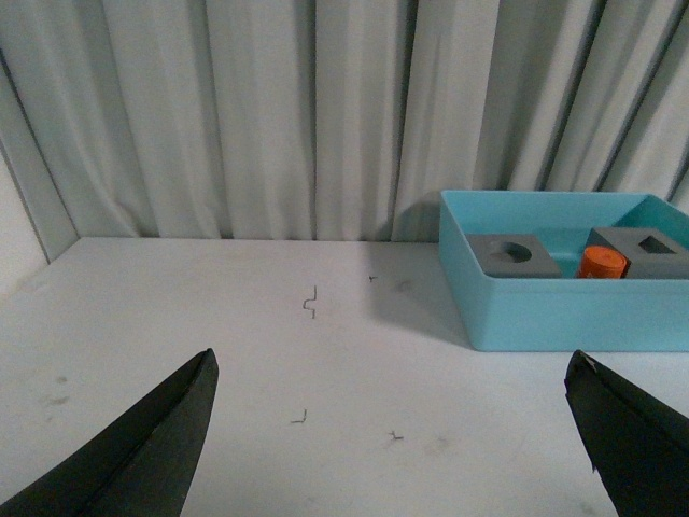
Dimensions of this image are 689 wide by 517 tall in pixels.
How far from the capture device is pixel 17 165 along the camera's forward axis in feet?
1.86

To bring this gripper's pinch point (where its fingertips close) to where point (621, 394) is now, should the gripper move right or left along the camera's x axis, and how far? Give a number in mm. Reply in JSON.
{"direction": "right", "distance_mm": 45}

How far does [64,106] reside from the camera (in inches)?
21.93

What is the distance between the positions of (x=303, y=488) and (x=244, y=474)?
0.166 ft

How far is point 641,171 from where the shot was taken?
625 mm

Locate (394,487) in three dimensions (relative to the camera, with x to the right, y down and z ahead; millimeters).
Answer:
(41, 181, 347)

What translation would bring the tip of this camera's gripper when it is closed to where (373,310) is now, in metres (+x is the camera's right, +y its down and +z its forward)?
(0.028, 0.037, 0.444)

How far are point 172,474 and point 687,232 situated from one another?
2.197ft

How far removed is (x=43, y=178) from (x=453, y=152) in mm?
586

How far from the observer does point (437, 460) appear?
0.37 meters

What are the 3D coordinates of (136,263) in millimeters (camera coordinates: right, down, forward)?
(-306, -2, 630)

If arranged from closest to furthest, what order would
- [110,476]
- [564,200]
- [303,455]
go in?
[110,476]
[303,455]
[564,200]

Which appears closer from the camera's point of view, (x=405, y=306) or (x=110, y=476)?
(x=110, y=476)

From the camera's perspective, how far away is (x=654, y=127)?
580 millimetres

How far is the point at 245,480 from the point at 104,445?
12.68 inches

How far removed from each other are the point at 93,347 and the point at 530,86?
2.078ft

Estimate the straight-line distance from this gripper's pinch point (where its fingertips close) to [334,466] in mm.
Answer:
301

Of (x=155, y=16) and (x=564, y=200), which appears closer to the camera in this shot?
(x=155, y=16)

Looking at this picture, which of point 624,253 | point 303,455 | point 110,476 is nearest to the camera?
point 110,476

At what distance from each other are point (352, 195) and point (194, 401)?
22.55 inches

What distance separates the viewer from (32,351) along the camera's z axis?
47.5 centimetres

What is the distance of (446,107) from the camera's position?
0.56 metres

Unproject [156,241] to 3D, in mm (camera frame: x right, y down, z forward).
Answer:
(-299, -37, 684)

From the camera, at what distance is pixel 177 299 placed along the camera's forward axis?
557mm

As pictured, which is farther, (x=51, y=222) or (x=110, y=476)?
(x=51, y=222)

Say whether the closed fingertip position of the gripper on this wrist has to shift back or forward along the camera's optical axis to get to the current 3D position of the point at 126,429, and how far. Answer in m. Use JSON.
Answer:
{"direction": "back", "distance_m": 0.029}

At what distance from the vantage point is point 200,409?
0.09 meters
